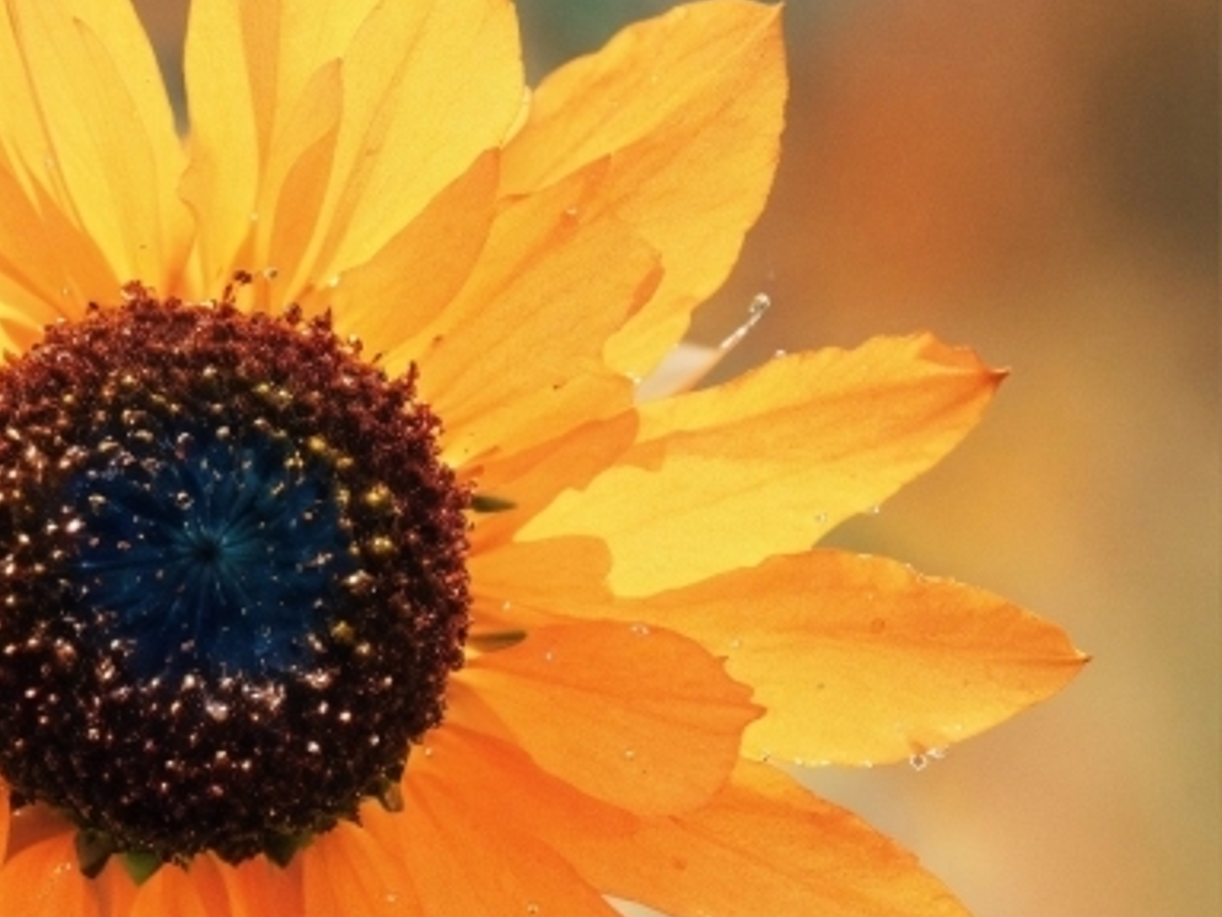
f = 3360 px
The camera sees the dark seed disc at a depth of 223 millimeters.
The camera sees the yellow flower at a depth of 224 millimeters.
